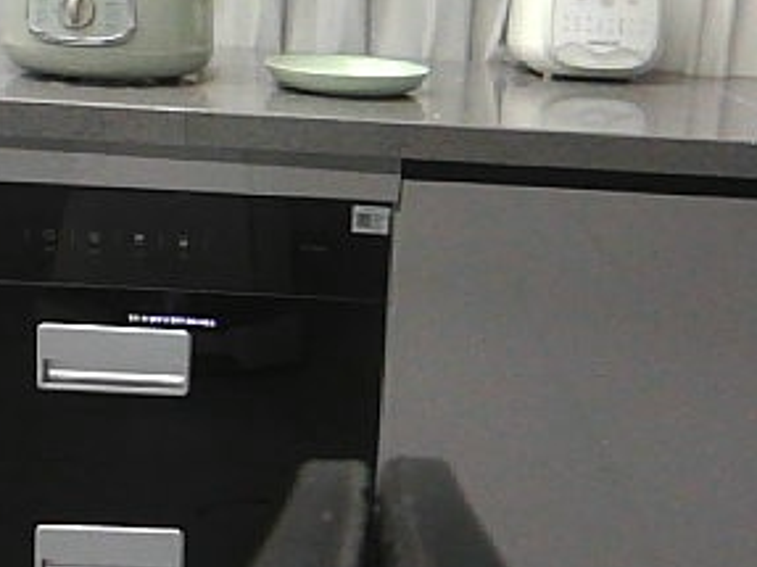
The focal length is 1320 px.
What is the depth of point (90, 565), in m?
1.503
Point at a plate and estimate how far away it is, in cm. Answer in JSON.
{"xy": [307, 72], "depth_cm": 150.5}
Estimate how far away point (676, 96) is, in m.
1.715
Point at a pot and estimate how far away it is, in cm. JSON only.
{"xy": [77, 19], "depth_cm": 143.1}
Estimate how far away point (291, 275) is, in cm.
141.9
